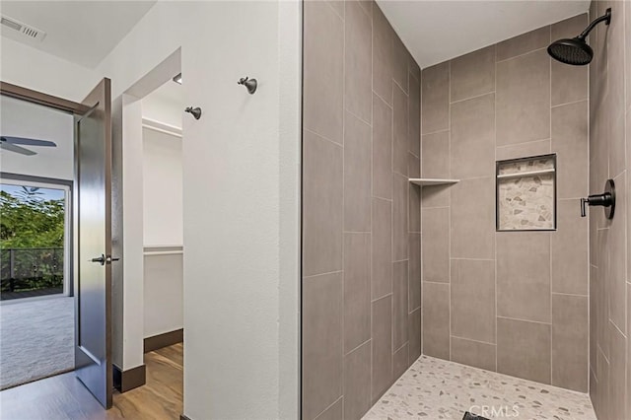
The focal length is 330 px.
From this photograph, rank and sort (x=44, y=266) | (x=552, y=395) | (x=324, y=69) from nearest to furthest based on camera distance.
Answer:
(x=324, y=69)
(x=552, y=395)
(x=44, y=266)

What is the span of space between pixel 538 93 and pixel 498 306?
4.59 ft

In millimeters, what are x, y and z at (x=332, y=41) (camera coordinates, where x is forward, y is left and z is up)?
(1515, -80, 776)

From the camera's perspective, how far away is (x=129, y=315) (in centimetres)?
232

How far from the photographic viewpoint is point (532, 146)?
6.86 feet

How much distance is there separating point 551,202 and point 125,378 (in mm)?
3026

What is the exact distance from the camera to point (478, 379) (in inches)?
81.9

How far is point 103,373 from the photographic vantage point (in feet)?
6.74

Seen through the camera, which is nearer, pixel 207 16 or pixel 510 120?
pixel 207 16

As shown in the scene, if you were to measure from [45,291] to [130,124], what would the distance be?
5498mm

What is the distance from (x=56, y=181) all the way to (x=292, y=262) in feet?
20.5

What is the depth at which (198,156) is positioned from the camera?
1614mm

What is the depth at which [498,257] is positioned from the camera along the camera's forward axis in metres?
2.20

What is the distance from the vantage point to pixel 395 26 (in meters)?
2.10

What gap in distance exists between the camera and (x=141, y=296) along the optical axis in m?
2.40

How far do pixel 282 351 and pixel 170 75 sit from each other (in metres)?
1.80

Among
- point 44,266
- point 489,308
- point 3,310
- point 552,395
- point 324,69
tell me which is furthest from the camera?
point 44,266

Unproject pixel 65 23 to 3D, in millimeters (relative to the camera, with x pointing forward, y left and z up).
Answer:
(2139, 1629, 1218)

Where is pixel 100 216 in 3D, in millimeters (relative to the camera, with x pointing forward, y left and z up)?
(2172, 1426, -42)

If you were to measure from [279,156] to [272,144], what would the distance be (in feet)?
0.20

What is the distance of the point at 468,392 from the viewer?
1.91 m

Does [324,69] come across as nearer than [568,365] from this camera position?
Yes

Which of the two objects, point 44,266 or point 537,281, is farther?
point 44,266
